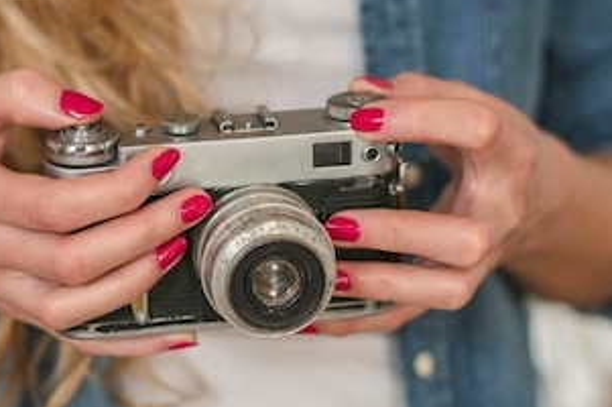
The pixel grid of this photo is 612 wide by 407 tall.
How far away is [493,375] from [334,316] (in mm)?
196

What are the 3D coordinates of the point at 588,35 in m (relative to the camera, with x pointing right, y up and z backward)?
(0.18, 0.11, -0.82)

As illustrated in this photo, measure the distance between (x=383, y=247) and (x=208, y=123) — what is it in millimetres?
100

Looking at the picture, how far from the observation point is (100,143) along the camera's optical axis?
536mm

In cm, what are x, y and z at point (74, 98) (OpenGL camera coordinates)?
(-10, 4, -53)

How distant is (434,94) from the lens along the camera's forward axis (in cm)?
57

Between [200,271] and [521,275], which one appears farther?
[521,275]

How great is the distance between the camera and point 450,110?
1.77 ft

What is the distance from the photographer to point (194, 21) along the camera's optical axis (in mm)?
677

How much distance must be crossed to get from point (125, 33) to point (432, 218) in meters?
0.21

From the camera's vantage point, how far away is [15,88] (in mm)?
525

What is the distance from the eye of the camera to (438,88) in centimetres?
57

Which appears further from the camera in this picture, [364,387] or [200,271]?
[364,387]

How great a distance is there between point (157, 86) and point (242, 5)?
7 cm

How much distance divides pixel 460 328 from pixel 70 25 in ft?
0.94

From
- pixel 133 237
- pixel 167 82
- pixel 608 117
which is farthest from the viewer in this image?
pixel 608 117

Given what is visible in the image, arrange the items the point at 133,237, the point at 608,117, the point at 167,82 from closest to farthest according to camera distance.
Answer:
the point at 133,237 → the point at 167,82 → the point at 608,117

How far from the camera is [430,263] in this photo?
61cm

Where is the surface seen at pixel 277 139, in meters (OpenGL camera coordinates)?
(-0.01, 0.03, -0.56)

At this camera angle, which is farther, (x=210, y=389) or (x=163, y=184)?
(x=210, y=389)

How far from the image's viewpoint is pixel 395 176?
59cm

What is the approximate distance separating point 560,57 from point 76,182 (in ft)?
1.39

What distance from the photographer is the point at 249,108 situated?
2.28 ft
